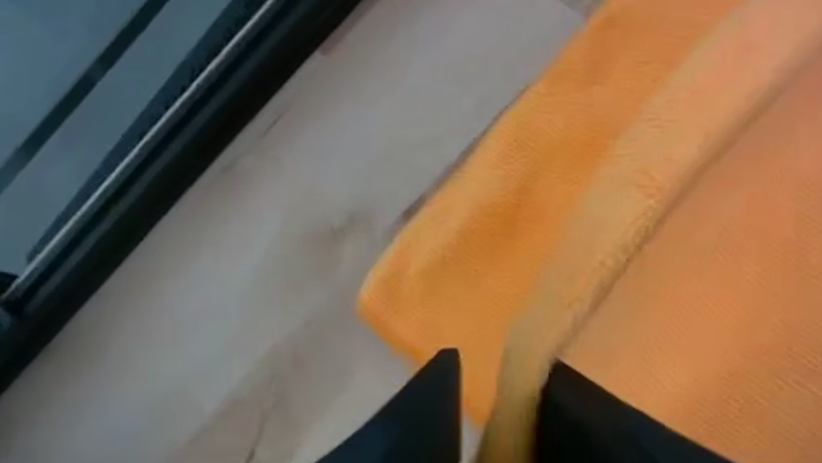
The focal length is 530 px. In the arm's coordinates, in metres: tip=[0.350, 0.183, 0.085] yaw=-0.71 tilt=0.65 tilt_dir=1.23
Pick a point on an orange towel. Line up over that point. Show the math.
Orange towel: at (516, 407)
Going straight down, the gripper lands at: (531, 389)
Gap right in the image: about 0.009 m (measured in the arm's xy plane; from this camera angle, the point appears left of the landing spot)
Gap up in the image: about -0.008 m
Image right, in the arm's axes = (cos(yaw), sin(yaw)) = (cos(-0.71), sin(-0.71)) = (0.758, -0.652)
Image up, in the arm's axes = (-sin(yaw), cos(yaw)) = (0.652, 0.758)
Move = gap right * image right + gap up * image up = 0.009 * (0.758, -0.652) + (-0.008) * (0.652, 0.758) = (0.002, -0.012) m
New position = tip + move = (0.350, 0.183) + (0.002, -0.012) = (0.352, 0.171) m
Length of the move = sqrt(0.002^2 + (-0.012)^2) = 0.012 m
Already lined up (within 0.02 m)? 0.012 < 0.02, so yes
